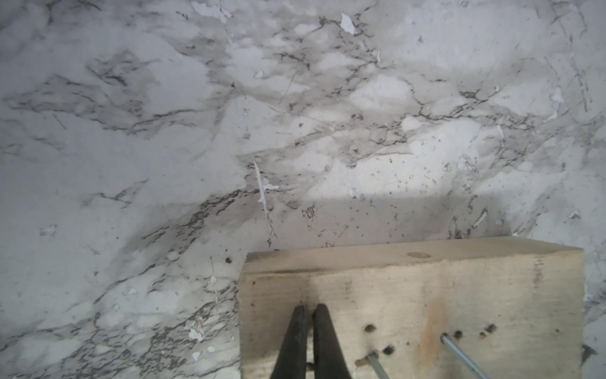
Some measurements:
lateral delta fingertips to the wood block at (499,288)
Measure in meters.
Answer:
right: 0.097 m
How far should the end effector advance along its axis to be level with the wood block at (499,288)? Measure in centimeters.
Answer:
1.3 cm
